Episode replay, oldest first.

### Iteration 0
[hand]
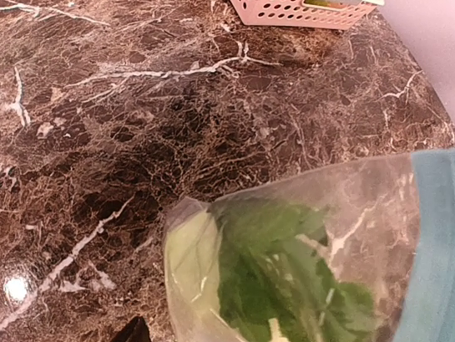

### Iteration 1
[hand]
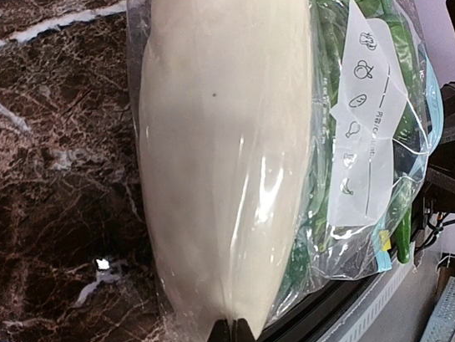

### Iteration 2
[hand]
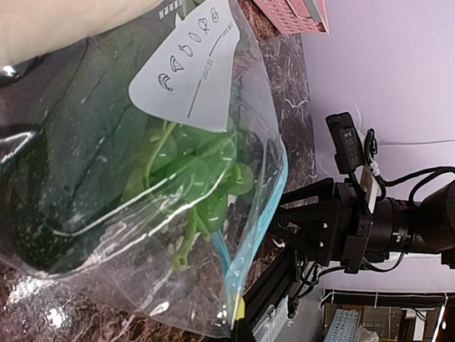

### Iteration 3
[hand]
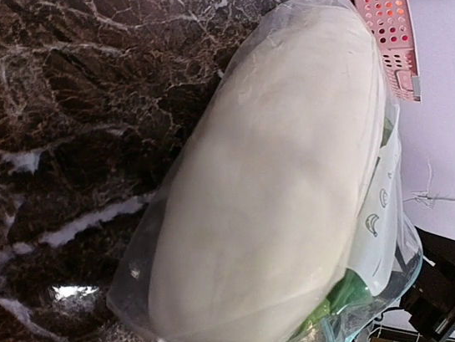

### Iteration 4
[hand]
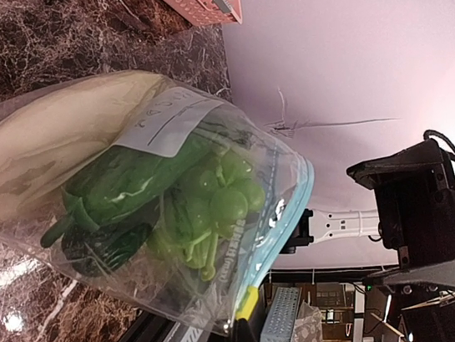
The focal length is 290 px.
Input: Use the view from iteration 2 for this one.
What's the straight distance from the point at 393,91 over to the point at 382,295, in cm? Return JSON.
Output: {"estimate_cm": 53.3}
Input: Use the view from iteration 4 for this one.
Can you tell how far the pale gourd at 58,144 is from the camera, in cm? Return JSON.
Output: {"estimate_cm": 14.5}
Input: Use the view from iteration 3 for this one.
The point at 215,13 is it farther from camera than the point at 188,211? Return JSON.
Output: {"estimate": true}
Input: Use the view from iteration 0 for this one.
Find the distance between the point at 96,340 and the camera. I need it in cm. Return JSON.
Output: {"estimate_cm": 17.3}
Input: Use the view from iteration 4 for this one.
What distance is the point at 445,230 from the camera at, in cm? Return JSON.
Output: {"estimate_cm": 15.8}
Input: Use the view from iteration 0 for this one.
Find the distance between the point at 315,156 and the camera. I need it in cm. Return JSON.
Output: {"estimate_cm": 28.7}
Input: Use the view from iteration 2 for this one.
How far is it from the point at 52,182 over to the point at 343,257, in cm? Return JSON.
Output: {"estimate_cm": 23.9}
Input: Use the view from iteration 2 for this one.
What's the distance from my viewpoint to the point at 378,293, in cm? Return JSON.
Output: {"estimate_cm": 66.3}
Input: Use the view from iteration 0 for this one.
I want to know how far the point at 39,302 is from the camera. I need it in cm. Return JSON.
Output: {"estimate_cm": 16.8}
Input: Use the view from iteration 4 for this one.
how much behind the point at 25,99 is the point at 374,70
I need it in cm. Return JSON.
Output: {"estimate_cm": 44.5}
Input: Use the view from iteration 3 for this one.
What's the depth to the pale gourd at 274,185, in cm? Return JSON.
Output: {"estimate_cm": 7.4}
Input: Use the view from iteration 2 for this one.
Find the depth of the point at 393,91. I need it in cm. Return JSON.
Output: {"estimate_cm": 59.2}
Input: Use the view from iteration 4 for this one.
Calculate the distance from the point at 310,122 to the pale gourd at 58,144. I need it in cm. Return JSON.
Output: {"estimate_cm": 62.6}
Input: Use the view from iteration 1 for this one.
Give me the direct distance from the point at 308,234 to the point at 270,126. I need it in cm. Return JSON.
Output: {"estimate_cm": 6.1}
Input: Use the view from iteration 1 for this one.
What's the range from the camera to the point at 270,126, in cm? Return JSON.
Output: {"estimate_cm": 9.2}
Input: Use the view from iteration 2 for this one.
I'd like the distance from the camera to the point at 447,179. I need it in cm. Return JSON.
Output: {"estimate_cm": 54.8}
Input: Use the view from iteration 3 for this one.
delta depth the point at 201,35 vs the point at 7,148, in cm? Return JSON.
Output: {"estimate_cm": 5.7}
